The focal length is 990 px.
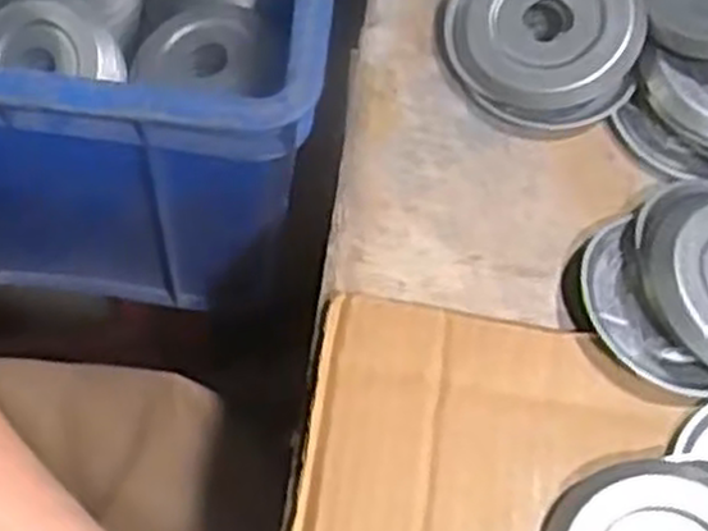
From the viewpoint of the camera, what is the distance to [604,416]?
1.384ft

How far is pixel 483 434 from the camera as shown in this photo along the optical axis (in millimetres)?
412

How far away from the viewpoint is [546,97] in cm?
47.1

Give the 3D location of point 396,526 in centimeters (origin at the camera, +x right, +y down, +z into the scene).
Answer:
(1.6, 10.1, 39.1)

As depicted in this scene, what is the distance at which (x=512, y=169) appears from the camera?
47.0cm

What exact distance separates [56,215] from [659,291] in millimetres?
332

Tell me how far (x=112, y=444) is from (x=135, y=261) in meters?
0.156

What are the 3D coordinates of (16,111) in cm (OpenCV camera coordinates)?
(-15.5, -7.0, 44.0)

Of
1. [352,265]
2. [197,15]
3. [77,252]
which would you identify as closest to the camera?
[352,265]

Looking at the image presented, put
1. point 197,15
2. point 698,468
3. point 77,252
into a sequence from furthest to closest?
point 77,252, point 197,15, point 698,468

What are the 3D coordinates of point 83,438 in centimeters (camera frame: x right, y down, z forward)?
(-13.8, 8.8, 50.1)

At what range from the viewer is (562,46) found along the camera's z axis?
1.541 ft

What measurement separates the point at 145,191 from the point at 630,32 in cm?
25.5

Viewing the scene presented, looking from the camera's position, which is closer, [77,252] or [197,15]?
[197,15]

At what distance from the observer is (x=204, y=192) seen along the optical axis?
51.4 cm

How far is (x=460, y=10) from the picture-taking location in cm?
48.6

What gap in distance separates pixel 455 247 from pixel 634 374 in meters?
0.093

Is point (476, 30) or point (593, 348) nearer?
point (593, 348)

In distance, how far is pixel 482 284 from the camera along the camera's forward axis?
0.445 meters

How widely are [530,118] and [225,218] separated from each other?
0.579 ft

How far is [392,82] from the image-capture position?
490 millimetres

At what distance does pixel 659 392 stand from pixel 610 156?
118 mm

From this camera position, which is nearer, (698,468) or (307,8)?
(698,468)
